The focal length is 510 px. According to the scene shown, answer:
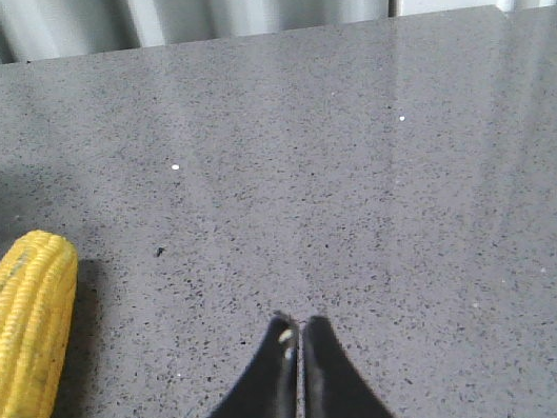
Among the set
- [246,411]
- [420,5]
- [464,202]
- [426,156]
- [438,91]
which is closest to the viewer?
[246,411]

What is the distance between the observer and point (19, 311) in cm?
25.8

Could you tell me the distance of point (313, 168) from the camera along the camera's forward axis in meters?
0.40

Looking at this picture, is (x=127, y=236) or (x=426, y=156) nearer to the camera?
(x=127, y=236)

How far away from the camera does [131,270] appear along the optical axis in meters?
0.34

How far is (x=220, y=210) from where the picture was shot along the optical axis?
0.37 metres

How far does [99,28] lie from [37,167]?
0.782 ft

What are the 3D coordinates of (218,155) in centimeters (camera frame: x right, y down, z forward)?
(-4.9, -4.4, 42.4)

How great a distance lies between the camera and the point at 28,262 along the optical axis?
0.29m

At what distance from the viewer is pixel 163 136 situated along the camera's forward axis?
454 millimetres

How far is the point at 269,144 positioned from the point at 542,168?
20.8 cm

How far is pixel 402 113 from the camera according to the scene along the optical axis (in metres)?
0.44

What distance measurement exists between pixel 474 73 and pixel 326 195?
8.67 inches

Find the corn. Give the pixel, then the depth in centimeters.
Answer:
(7,366), 23.5 centimeters

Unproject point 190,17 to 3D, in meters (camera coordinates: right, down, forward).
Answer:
(-0.101, -0.219, 0.600)

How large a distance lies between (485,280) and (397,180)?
0.10 meters

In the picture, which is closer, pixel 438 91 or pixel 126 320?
pixel 126 320

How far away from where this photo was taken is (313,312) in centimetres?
29.2
